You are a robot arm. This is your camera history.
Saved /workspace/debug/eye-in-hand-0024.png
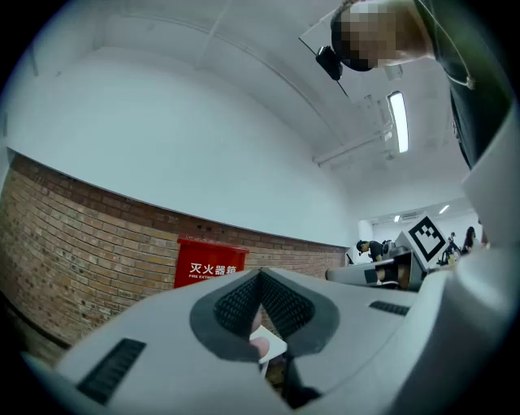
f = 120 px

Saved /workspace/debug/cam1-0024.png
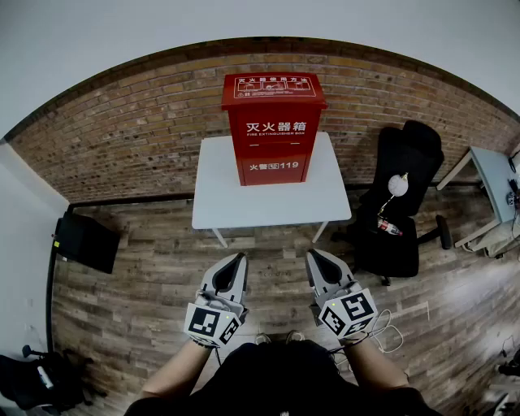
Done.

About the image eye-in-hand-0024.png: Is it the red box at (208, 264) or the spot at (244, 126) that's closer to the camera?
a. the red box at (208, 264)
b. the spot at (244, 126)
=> a.
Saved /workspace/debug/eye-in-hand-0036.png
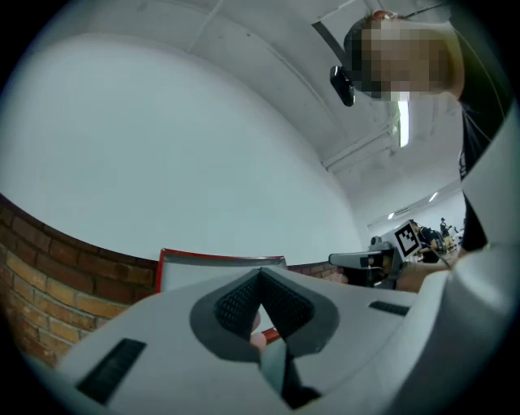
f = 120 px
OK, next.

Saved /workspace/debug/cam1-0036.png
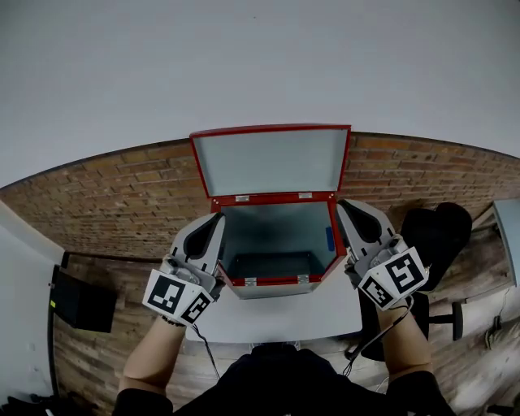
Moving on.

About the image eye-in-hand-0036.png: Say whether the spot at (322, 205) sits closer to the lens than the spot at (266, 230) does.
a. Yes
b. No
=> b.
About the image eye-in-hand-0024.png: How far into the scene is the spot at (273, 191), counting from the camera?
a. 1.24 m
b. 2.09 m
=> a.
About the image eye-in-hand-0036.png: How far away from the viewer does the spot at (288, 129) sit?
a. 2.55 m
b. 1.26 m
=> b.
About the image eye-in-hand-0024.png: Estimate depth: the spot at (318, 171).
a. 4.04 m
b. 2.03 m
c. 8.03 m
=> b.
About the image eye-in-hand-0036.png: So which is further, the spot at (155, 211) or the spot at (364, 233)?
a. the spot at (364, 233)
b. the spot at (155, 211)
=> a.
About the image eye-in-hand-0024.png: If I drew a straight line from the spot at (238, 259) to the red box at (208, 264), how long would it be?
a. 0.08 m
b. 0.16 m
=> b.
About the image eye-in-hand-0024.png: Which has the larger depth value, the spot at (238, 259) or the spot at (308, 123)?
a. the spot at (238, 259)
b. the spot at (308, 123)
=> b.
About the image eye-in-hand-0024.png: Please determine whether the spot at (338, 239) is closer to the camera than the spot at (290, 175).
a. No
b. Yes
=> a.
